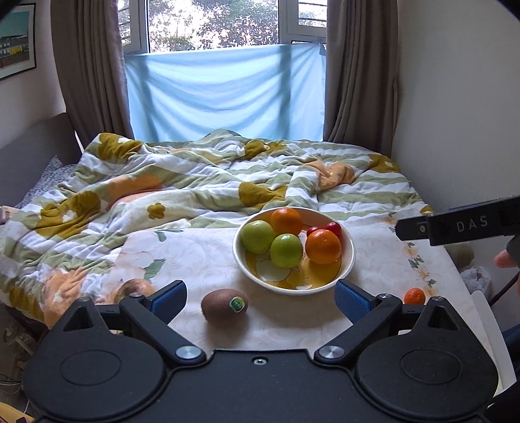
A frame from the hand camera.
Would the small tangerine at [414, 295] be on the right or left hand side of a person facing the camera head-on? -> left
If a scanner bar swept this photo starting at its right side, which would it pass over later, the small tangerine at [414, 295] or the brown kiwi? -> the brown kiwi
